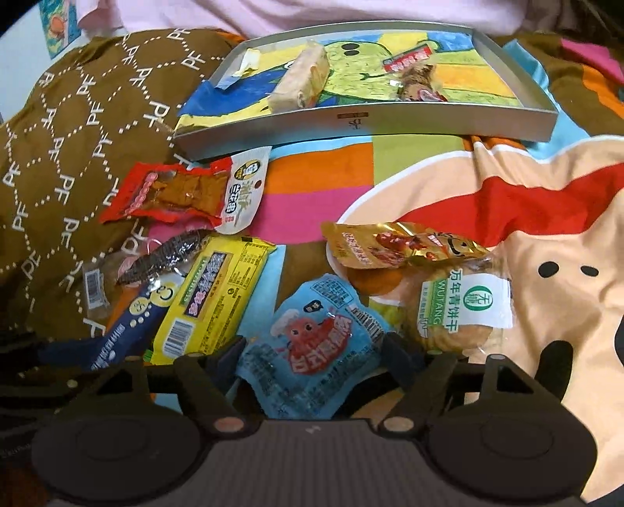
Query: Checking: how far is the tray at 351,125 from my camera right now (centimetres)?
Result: around 20 centimeters
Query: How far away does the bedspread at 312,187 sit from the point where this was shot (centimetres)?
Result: around 21 centimeters
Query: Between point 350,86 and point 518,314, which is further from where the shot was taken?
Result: point 350,86
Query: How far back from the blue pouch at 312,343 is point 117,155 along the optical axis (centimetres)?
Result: around 9 centimeters
